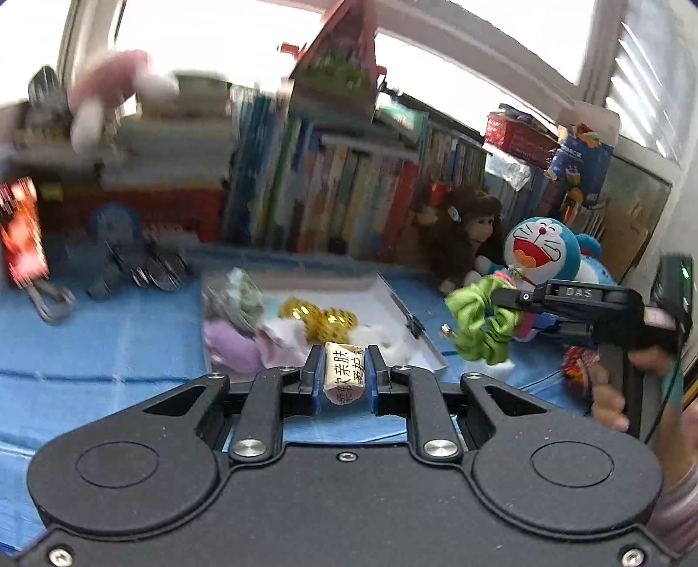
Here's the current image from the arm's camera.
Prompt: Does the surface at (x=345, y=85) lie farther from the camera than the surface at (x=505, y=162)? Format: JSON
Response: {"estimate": false}

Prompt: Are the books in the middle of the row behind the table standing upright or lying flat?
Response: Standing upright

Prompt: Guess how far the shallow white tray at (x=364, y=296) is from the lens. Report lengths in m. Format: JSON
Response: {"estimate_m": 0.571}

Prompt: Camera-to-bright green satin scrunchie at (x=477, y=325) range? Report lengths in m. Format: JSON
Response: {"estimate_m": 0.292}

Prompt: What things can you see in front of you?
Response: I can see a shallow white tray of soft items, a green scrunchie held by another gripper, a Doraemon toy, a doll, a small model bicycle and a row of books.

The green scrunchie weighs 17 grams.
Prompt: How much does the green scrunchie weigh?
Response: 17 grams

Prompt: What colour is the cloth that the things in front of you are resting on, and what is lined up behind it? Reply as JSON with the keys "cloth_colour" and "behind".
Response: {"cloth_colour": "blue", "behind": "books"}

